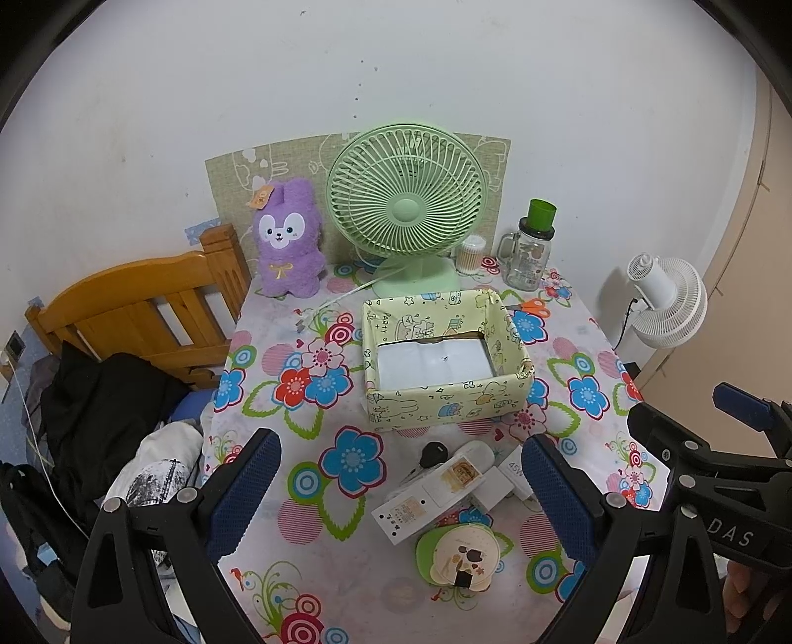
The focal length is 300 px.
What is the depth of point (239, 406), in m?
0.406
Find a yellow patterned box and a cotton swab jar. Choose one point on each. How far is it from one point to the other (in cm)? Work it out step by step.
Yellow patterned box: at (460, 314), depth ≈ 44.3 cm
Cotton swab jar: at (469, 255), depth ≈ 58.7 cm
Difference across the image ≈ 14.5 cm
Depth difference = 58.7 - 44.3 = 14.4 cm
Straight-line distance = √(difference across the image² + depth difference²) = √(14.5² + 14.4²) = 20.4 cm
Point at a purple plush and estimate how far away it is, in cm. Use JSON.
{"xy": [287, 224], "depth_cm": 48.3}
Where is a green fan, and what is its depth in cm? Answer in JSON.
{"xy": [405, 186], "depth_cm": 33.4}
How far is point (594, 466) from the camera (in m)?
0.339
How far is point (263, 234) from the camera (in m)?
0.489
